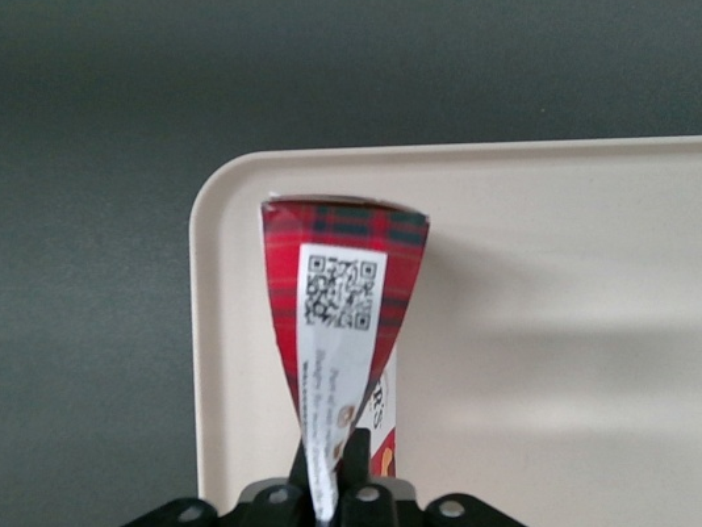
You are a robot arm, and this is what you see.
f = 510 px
The box located at (x=343, y=308) vs the spot at (x=592, y=513): is the first one nearer the camera?

yes

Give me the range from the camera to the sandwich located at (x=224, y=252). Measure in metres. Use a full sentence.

I can't see the sandwich here.

Please compute the straight-line distance between the spot at (x=472, y=0) and the spot at (x=33, y=427). Measure in metres. Use a full sentence.

A string stretched from the spot at (x=472, y=0) to the spot at (x=33, y=427) would measure 0.287 metres.

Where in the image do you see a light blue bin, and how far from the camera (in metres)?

I can't answer that: there isn't a light blue bin in the photo.

